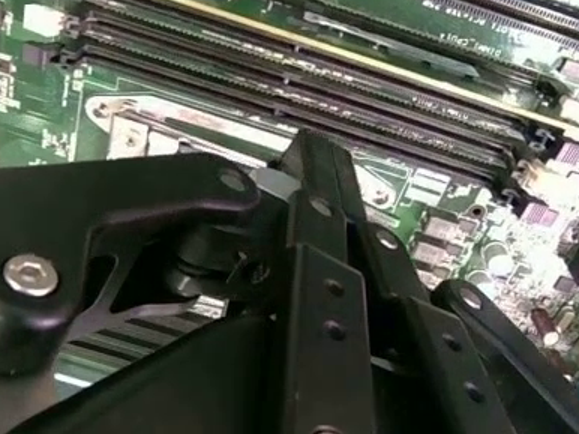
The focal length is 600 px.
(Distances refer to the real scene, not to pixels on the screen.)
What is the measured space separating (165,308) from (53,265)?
3.4 centimetres

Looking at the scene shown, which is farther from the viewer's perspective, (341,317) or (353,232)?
(353,232)

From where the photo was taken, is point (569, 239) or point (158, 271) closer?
point (158, 271)

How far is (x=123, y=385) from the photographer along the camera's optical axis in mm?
68

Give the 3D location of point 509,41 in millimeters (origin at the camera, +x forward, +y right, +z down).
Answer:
(167, 62, -49)

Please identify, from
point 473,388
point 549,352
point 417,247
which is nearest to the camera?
point 473,388

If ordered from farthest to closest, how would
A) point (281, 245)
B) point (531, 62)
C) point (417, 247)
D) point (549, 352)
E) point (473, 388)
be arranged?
point (549, 352), point (417, 247), point (531, 62), point (281, 245), point (473, 388)

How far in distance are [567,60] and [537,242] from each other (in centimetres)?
6.2

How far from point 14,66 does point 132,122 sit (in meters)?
0.04

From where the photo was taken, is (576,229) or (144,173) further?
(576,229)

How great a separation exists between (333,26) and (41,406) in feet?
0.37

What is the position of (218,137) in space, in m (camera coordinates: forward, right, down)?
(0.187, -0.022, -0.025)

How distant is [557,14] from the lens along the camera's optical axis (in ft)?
0.50

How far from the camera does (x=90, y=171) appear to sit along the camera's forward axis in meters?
0.09

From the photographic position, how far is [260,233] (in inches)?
4.43

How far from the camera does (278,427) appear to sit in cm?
6.4

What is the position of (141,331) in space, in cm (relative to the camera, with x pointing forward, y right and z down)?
(23.0, -5.7, 4.4)

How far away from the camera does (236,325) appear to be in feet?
0.28

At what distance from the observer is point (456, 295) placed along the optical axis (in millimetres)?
118

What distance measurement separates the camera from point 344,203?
0.423 ft

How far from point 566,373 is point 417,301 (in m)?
0.15

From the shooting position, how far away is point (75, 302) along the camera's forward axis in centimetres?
7.1

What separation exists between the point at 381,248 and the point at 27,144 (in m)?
0.14
